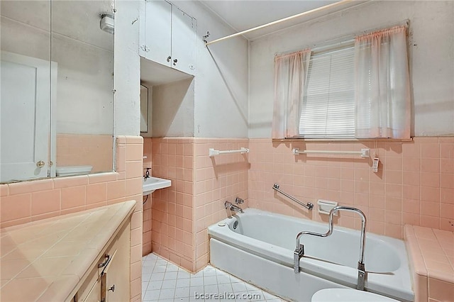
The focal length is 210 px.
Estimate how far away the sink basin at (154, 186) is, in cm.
205.3
